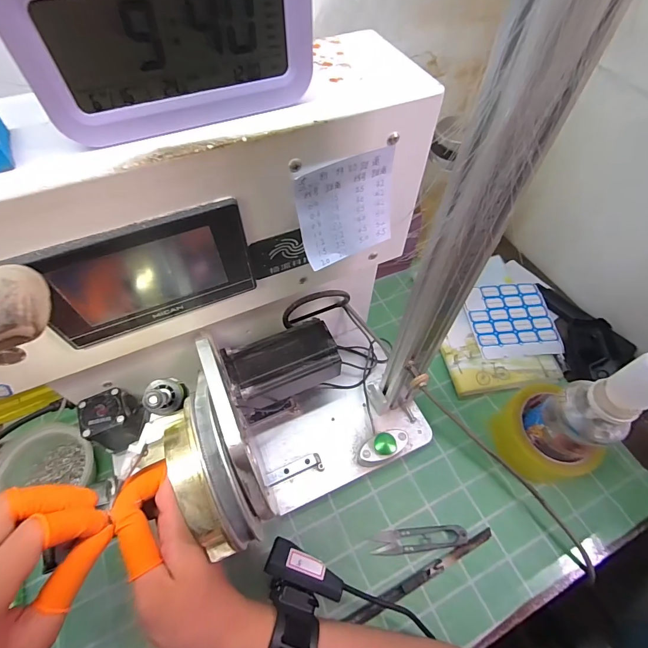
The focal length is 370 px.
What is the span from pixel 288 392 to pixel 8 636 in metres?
0.265

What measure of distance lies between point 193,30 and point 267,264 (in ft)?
0.475

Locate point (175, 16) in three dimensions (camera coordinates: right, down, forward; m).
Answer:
(-0.067, -0.139, 0.167)

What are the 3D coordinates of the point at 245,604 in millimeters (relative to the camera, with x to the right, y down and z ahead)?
(-58, 209, 278)

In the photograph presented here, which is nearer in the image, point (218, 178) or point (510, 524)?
point (218, 178)

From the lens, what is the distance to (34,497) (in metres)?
0.240

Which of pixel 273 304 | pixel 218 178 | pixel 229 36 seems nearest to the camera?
pixel 229 36

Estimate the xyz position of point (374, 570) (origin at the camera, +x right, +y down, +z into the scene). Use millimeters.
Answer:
(52, 251, 382)

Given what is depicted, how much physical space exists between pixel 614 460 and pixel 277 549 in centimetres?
39.2

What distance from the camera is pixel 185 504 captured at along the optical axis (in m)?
0.246

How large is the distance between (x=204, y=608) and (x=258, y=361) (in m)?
0.197

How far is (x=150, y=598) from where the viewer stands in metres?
0.250

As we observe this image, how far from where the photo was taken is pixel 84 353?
0.909ft

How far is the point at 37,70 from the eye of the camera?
0.160 m

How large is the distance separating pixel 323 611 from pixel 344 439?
165 millimetres

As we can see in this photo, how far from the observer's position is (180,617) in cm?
24.9

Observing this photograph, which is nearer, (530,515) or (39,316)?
(39,316)

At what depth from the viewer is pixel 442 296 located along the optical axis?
262 millimetres

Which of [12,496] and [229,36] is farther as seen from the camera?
[12,496]

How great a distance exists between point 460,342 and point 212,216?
0.396 m

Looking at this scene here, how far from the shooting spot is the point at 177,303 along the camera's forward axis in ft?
0.887

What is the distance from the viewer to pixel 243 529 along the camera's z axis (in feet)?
0.833

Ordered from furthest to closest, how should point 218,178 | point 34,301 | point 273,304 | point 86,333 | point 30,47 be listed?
point 273,304, point 86,333, point 218,178, point 30,47, point 34,301
